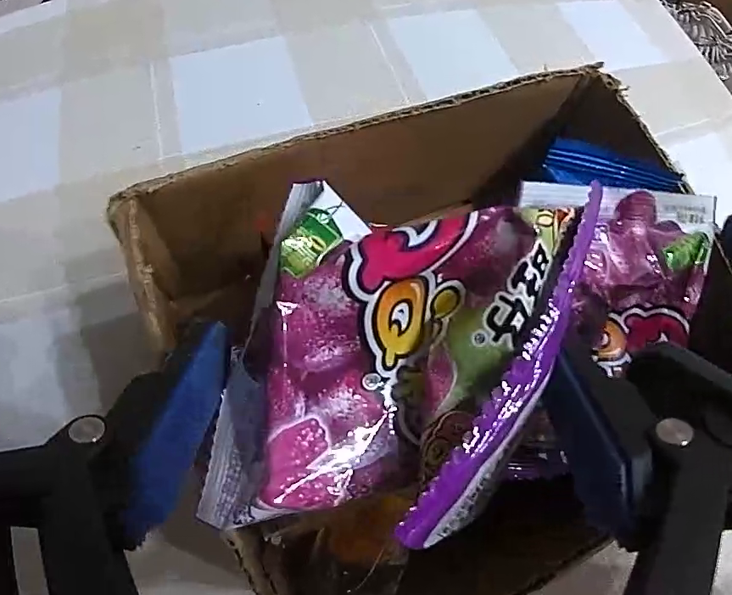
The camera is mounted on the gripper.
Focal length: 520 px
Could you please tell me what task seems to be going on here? The gripper seems to be picking up a snack packet from, or placing it into, a cardboard box.
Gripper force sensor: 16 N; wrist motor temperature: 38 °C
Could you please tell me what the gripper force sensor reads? The gripper force sensor reads 16 N.
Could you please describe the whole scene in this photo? An open cardboard box holding shiny snack packets sits on a surface with a pale checked pattern. A black gripper with blue pads reaches in from the lower part of the view, with a purple and pink packet between its fingers. Another similar packet and something shiny and blue can be seen towards the right side of the box.
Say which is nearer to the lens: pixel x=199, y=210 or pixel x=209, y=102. pixel x=199, y=210
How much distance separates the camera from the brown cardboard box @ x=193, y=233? roughly 19.6 cm
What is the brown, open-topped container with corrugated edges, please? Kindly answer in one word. Box
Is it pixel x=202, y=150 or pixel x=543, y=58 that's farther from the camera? pixel x=543, y=58
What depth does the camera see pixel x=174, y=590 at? roughly 21.0 cm
